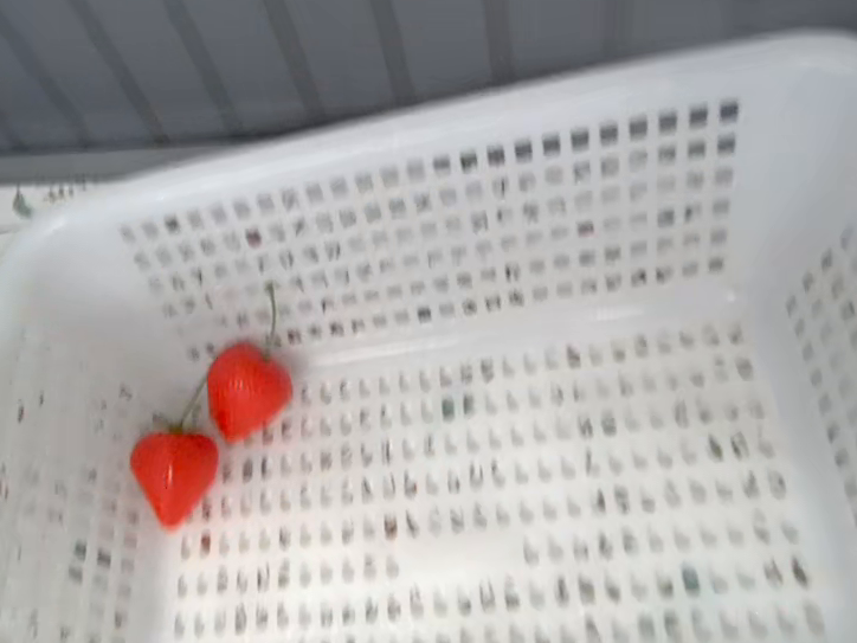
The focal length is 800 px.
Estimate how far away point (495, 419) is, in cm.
35.0
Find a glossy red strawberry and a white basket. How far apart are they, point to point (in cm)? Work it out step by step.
Glossy red strawberry: pixel (173, 462), depth ~ 34.5 cm
White basket: pixel (702, 422), depth ~ 32.6 cm
Difference in the image plane ~ 22.2 cm
Depth difference = 34.5 - 32.6 = 1.9 cm
Total distance = sqrt(difference in the image plane**2 + depth difference**2) = sqrt(22.2**2 + 1.9**2) = 22.3 cm
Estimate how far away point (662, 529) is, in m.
0.312
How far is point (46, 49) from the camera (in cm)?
46.1
